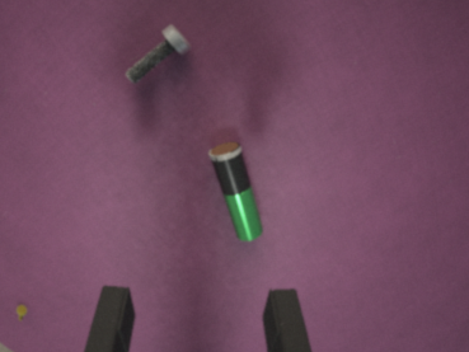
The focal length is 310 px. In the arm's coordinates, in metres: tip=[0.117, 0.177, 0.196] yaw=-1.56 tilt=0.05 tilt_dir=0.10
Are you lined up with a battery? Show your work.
Battery: at (237, 189)
Going straight down, the gripper lands at: (201, 194)
Gap right in the picture ≈ 0.023 m
Gap up in the picture ≈ 0.016 m
Picture right, in the arm's axes = (cos(yaw), sin(yaw)) = (cos(-1.56), sin(-1.56)) = (0.011, -1.000)
Picture up, in the arm's axes = (-sin(yaw), cos(yaw)) = (1.000, 0.011)
Move = gap right × picture right + gap up × picture up = 0.023 × (0.011, -1.000) + 0.016 × (1.000, 0.011) = (0.016, -0.023) m
Goal = tip + move = (0.117, 0.177) + (0.016, -0.023) = (0.133, 0.154) m
Distance to move = √(0.016² + (-0.023)²) = 0.028 m
Lined up (within 0.02 m)? 0.028 ≥ 0.02, so no
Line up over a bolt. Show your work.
Bolt: at (159, 54)
Going straight down, the gripper lands at: (201, 194)
Gap right in the picture ≈ -0.026 m
Gap up in the picture ≈ 0.101 m
Picture right, in the arm's axes = (cos(yaw), sin(yaw)) = (cos(-1.56), sin(-1.56)) = (0.011, -1.000)
Picture up, in the arm's axes = (-sin(yaw), cos(yaw)) = (1.000, 0.011)
Move = gap right × picture right + gap up × picture up = -0.026 × (0.011, -1.000) + 0.101 × (1.000, 0.011) = (0.101, 0.027) m
Goal = tip + move = (0.117, 0.177) + (0.101, 0.027) = (0.218, 0.204) m
Distance to move = √(0.101² + 0.027²) = 0.105 m
Lined up already (within 0.02 m)? 0.105 ≥ 0.02, so no
